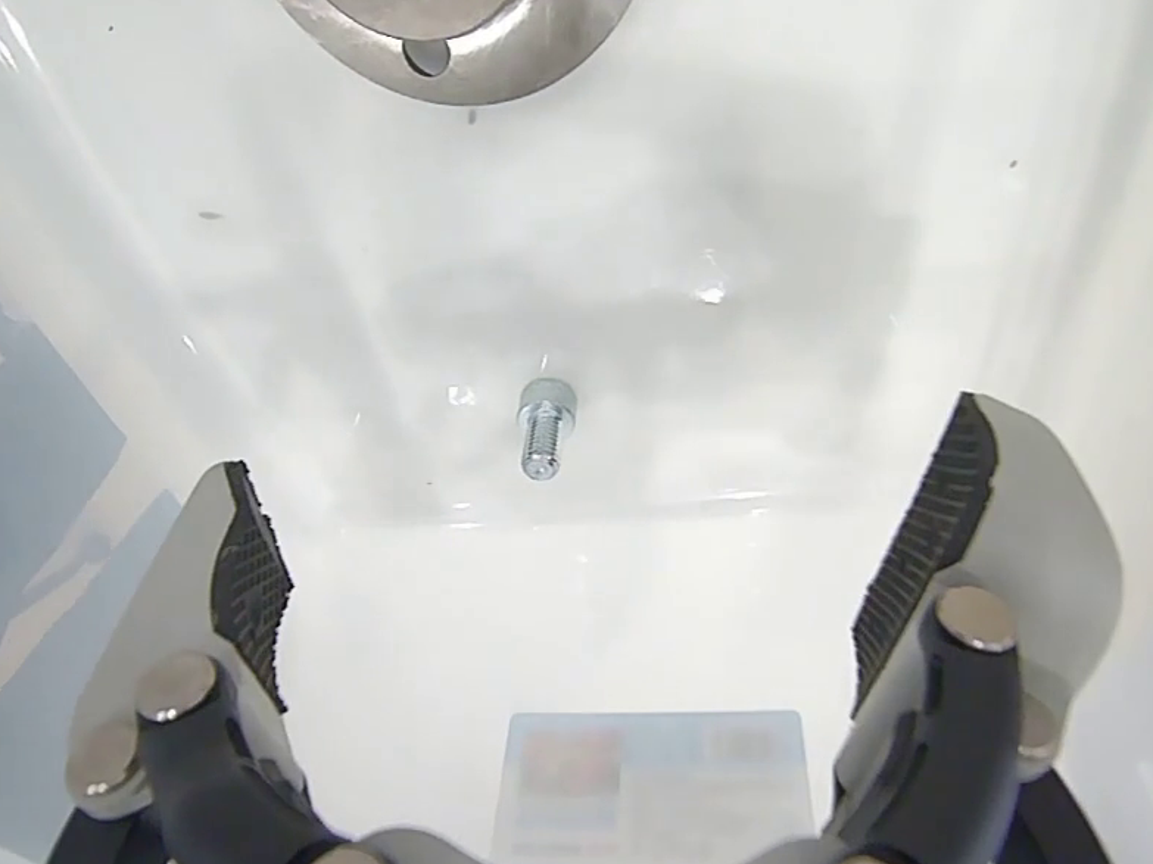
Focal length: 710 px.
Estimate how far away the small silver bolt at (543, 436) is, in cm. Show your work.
Real span ~ 2.3 cm
Opposite edges: (537, 481), (551, 377)
Span in pixels = sqrt((551 - 537)**2 + (481 - 377)**2) = 105 px
Depth = focal length * real span / span in pixels = 710 * 2.3 / 105 = 15.6 cm
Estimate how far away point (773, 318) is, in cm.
13.9
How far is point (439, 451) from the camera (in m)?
0.170
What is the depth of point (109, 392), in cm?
16.0
